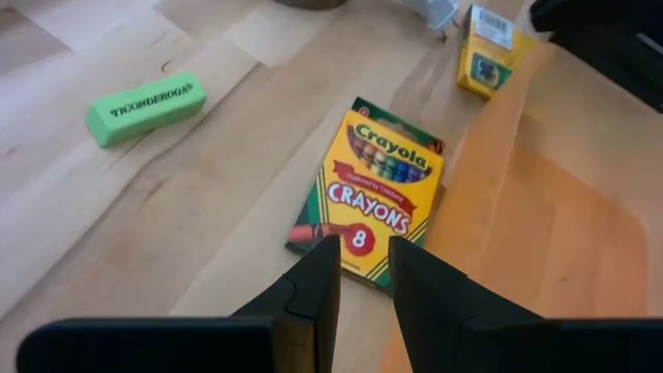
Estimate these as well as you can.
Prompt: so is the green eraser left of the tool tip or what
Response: Yes

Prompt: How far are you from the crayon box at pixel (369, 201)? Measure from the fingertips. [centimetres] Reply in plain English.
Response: Measured from the fingertips, the crayon box at pixel (369, 201) is 8.0 centimeters away.

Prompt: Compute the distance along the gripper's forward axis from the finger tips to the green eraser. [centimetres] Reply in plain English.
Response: Projected onto the approach axis, the distance from the fingertips to the green eraser comes to 7.4 centimeters.

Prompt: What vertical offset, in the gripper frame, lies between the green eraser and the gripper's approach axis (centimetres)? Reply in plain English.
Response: On the wrist cam picture, the green eraser is away from where the fingers aim, vertically, by 3.4 centimeters up.

